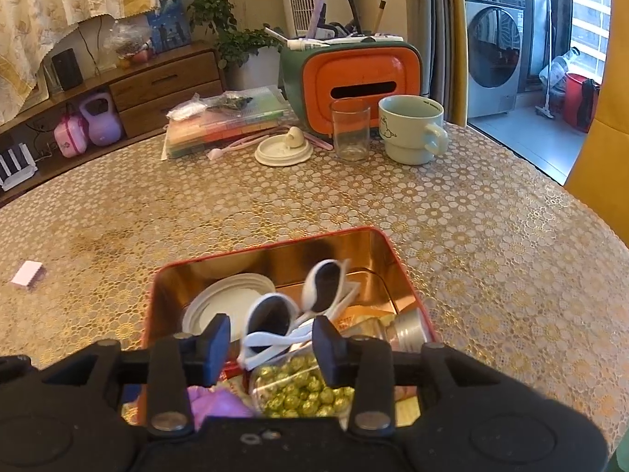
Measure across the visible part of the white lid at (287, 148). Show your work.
Physical span ≈ 8.0 cm
Endpoints: (258, 162), (307, 140)
Span in pixels = √((307 − 258)² + (162 − 140)²) = 54 px
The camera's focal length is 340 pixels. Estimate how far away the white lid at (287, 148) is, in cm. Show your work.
Depth = focal length × physical span ÷ span in pixels = 340 × 8.0 ÷ 54 = 50.4 cm
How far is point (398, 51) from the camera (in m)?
0.400
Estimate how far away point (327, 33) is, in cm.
45.1
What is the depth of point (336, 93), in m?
0.439
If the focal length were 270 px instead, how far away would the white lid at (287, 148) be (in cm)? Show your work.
Depth = focal length × physical span ÷ span in pixels = 270 × 8.0 ÷ 54 = 40.0 cm
